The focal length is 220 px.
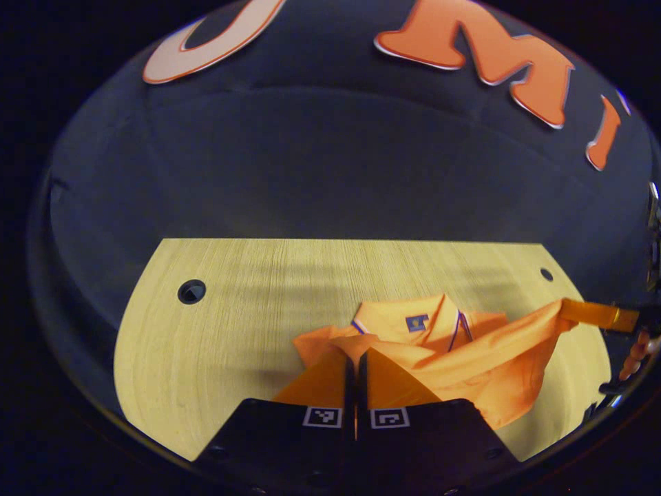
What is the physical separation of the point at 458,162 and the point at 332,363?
35.2 cm

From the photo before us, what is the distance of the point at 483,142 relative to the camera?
246mm

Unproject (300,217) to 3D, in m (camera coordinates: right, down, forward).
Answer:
(-0.054, -0.062, 0.386)

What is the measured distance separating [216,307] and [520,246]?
2.579ft

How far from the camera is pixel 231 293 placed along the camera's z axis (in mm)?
323

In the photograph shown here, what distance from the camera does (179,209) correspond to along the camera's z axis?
341mm

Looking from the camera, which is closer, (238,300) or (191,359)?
(191,359)

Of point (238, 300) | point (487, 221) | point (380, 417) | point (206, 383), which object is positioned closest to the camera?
point (380, 417)

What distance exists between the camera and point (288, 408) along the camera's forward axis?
2.46 inches

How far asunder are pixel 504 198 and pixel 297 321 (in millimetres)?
468

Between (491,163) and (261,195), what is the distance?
0.395 meters

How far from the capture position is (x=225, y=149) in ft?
0.877

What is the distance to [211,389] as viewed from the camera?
19.3 cm

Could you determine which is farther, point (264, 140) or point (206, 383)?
point (264, 140)

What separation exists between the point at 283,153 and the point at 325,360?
29.0 centimetres

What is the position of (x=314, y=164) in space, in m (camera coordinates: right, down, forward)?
(-0.026, -0.137, 0.301)

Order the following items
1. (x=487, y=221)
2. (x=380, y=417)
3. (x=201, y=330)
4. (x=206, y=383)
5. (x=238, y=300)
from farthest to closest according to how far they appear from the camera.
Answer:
(x=487, y=221), (x=238, y=300), (x=201, y=330), (x=206, y=383), (x=380, y=417)

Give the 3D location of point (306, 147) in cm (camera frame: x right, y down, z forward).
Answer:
(-3.7, -15.9, 27.7)

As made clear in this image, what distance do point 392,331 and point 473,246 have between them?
1.149ft

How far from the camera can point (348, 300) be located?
0.335 meters

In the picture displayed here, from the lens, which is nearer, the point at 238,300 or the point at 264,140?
the point at 264,140

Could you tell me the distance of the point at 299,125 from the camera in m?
0.251

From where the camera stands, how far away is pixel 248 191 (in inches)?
13.04
